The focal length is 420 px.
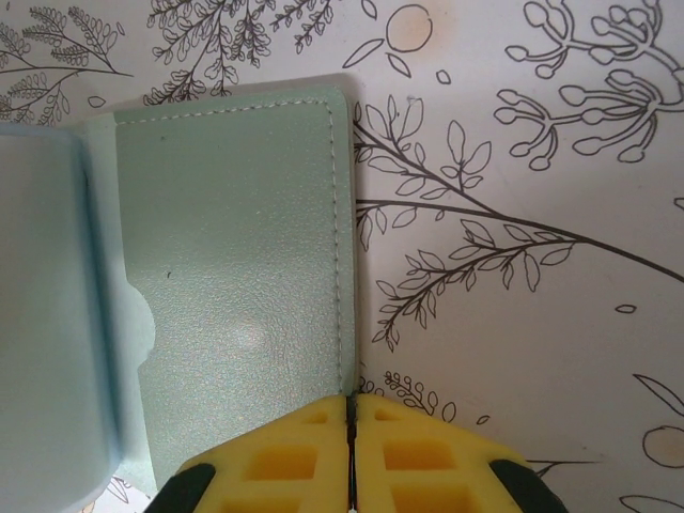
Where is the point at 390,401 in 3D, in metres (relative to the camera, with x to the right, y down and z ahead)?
(0.009, 0.030, 0.086)

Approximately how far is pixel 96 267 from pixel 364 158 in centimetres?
8.1

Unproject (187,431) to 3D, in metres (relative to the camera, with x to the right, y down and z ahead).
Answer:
(-0.042, 0.046, 0.110)

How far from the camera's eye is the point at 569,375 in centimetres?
7.7

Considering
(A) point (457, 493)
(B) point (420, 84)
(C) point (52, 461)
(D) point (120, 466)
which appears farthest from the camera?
(D) point (120, 466)

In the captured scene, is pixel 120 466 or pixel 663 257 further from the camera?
pixel 120 466

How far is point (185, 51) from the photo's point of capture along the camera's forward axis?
3.91 inches

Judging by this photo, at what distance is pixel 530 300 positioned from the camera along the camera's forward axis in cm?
7.8

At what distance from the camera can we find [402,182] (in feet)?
0.276

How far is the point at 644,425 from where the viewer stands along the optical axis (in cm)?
7.3

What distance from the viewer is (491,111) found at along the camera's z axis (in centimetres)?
7.6

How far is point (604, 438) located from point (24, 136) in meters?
0.142

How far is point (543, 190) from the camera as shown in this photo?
0.075 metres

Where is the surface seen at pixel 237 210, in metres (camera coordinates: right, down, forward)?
(-0.025, -0.011, 0.095)

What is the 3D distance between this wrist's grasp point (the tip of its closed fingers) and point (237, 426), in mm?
31

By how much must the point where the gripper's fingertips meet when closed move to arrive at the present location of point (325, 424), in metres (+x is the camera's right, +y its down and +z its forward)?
(-0.005, -0.005, -0.017)

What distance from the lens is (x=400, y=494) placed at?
58 mm

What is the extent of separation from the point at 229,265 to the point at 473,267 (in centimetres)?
5.5

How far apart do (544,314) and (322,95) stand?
2.43 inches

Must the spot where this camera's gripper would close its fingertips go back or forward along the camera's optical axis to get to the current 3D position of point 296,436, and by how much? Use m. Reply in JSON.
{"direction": "back", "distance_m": 0.022}

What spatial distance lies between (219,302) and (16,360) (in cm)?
4.7

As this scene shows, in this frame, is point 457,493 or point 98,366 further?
point 98,366

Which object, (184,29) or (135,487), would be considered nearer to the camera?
(184,29)

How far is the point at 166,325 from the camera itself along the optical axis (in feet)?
0.352

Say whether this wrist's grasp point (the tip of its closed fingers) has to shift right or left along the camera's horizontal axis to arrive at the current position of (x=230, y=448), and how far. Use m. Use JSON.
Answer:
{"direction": "left", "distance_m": 0.020}

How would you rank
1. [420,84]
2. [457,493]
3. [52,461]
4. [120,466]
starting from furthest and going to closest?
[120,466] → [52,461] → [420,84] → [457,493]
